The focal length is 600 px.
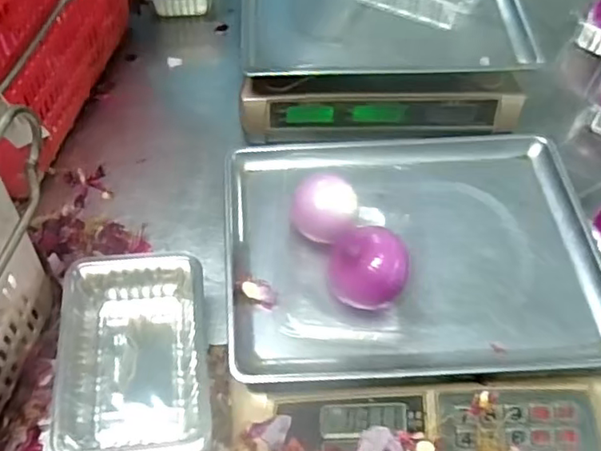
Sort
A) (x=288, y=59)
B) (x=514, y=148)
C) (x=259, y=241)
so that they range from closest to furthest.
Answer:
(x=259, y=241) → (x=514, y=148) → (x=288, y=59)

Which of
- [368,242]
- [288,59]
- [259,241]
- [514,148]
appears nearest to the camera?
[368,242]

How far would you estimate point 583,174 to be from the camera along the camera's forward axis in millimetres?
832

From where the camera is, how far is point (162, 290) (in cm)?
59.9

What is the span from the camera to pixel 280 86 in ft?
2.318

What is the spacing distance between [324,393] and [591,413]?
22.5 cm

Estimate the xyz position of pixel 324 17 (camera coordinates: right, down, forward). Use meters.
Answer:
(0.027, -0.256, 0.726)

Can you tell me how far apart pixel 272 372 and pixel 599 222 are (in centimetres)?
39.2

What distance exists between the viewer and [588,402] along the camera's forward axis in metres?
0.548

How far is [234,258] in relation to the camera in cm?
54.8

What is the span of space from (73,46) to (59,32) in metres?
0.042

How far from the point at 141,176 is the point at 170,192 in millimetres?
46

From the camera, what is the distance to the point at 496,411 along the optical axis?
535 mm

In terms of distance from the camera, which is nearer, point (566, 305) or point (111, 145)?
point (566, 305)

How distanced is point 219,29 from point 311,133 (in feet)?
0.858

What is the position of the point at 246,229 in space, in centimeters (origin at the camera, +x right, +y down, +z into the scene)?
(-5.3, 0.3, 57.6)

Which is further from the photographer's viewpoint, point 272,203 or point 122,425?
point 272,203

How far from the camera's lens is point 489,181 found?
61.5 centimetres

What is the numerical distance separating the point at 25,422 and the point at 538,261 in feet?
1.643

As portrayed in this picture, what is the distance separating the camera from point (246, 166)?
60.5 centimetres

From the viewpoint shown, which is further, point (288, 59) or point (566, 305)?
point (288, 59)

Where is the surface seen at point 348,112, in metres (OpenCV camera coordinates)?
(0.055, -0.135, 0.713)

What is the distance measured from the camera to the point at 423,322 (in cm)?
53.2
